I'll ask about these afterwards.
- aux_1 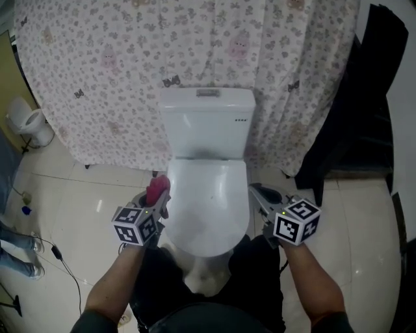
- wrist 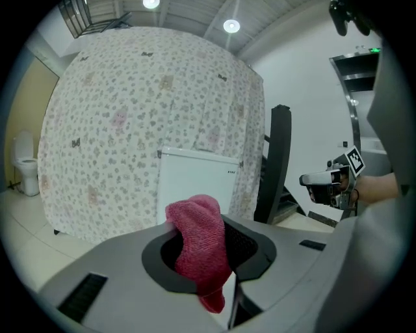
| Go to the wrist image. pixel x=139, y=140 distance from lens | 18 inches |
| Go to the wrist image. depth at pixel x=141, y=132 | 18 inches |
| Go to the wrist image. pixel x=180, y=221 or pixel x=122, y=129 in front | pixel x=180, y=221 |
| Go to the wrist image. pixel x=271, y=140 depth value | 31 inches |
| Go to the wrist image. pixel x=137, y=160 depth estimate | 19 inches |
